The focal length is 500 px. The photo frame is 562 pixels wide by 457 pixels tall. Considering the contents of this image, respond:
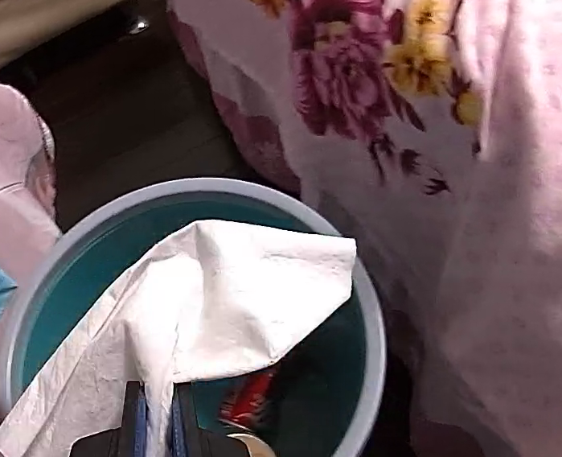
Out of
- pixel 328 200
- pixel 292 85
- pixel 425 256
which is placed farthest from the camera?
pixel 328 200

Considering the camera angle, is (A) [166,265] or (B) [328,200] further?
(B) [328,200]

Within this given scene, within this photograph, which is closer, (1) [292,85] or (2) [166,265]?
(2) [166,265]

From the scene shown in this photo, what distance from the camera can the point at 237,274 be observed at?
0.419 feet

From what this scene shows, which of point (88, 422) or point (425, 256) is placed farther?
point (425, 256)

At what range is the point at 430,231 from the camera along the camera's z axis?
11.22 inches

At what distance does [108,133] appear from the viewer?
109.1 centimetres

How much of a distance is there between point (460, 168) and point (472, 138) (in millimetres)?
24

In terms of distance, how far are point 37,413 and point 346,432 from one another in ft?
0.558

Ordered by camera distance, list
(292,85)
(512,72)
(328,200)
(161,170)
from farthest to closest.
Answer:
(161,170) > (328,200) > (292,85) > (512,72)

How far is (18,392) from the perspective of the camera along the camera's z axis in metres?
0.257

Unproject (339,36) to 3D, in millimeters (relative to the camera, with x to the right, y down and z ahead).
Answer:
(40, -114, 282)

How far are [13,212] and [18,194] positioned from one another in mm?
24

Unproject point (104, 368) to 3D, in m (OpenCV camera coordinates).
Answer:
(-0.044, 0.035, 0.115)

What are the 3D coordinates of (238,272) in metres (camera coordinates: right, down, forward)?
(-0.011, 0.011, 0.128)

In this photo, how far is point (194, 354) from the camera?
0.120 metres

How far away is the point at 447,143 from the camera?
0.235m

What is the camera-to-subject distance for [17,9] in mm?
953

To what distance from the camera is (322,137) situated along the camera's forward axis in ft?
1.143

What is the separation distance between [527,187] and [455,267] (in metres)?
0.072

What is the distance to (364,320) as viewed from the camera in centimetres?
26.2

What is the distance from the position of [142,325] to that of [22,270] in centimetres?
34.5

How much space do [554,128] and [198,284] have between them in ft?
0.504
